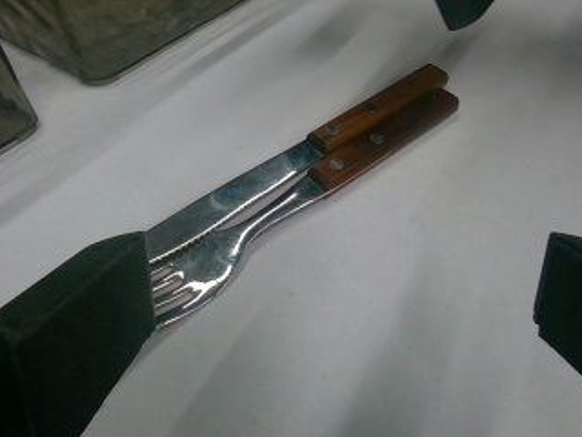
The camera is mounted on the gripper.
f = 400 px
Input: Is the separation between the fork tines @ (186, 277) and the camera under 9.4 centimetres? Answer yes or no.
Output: No.
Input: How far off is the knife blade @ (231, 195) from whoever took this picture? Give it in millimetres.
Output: 162 millimetres.
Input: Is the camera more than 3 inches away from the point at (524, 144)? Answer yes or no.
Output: Yes.
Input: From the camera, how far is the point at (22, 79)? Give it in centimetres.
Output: 20 centimetres.
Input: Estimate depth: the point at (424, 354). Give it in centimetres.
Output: 13 centimetres.
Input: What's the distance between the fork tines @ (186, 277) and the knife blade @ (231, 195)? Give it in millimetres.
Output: 39 millimetres.
